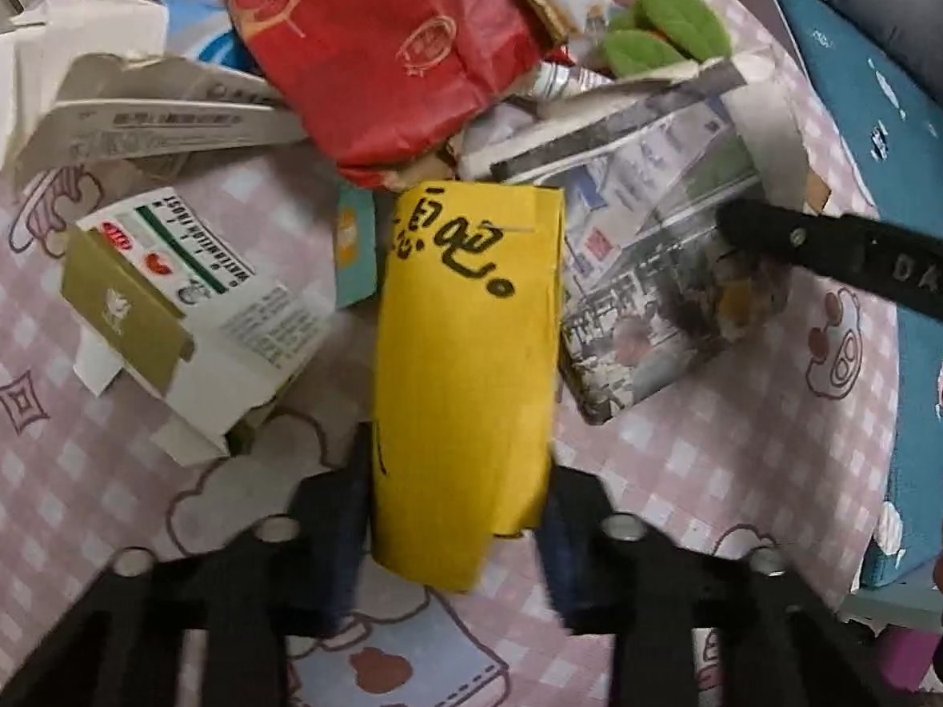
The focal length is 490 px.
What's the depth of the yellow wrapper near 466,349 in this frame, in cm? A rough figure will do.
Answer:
9 cm.
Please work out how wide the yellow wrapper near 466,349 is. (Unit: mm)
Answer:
35 mm.
